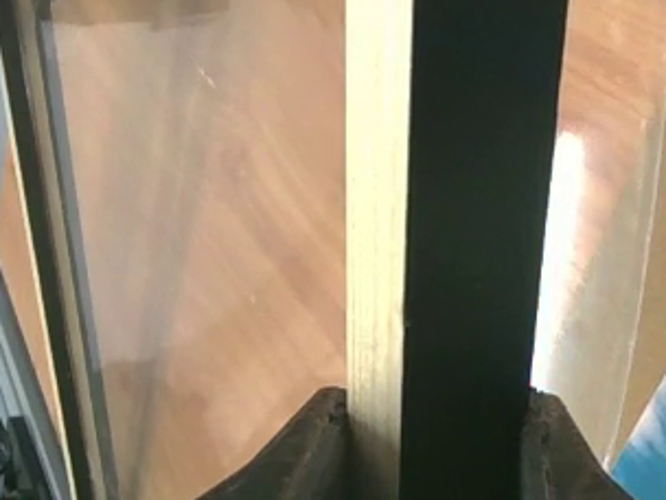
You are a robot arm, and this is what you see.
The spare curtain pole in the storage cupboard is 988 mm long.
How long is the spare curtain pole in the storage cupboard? 988 mm
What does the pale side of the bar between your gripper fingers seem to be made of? It seems to be made of bare, light-coloured wood.
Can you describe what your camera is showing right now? A long upright bar runs down the middle of my view, with the dark tips of my gripper on either side of it at the bottom. Clear, shiny sheet material and a brown, streaky wood-like surface are visible around it. Another thin, dark-edged strip slants down the left side, and there is a patch of blue at the lower right.
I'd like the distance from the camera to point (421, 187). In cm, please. ~11.1 cm
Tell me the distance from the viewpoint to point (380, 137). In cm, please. ~11.5 cm
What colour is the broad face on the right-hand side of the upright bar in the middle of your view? Black
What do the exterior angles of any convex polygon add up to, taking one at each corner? They always add up to 360 degrees.
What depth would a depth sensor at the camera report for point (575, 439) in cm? ~11.3 cm
